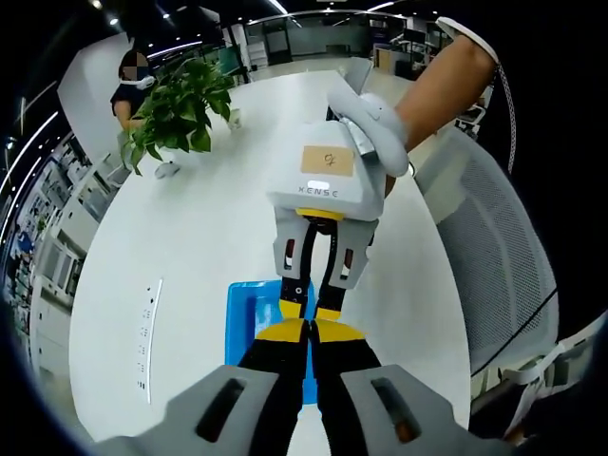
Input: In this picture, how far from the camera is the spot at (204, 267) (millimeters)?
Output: 348 millimeters.
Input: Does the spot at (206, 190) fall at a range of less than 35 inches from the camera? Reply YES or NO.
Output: YES.
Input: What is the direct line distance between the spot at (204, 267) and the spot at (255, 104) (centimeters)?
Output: 86.6 centimeters.
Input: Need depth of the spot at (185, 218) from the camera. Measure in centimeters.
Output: 43.6 centimeters.
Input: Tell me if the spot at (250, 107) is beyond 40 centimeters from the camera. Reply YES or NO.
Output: YES.
